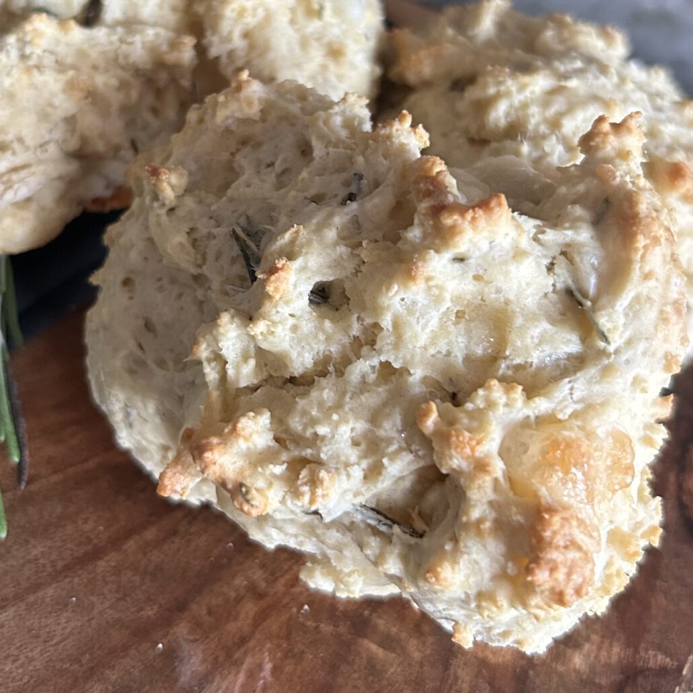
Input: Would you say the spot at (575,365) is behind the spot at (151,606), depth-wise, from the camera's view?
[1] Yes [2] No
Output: [2] No
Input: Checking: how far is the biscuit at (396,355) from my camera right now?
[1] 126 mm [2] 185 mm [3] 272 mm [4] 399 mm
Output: [2] 185 mm
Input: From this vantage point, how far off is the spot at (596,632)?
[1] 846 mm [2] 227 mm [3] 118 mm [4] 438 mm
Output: [2] 227 mm
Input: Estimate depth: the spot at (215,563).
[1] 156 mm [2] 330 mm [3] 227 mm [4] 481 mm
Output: [3] 227 mm
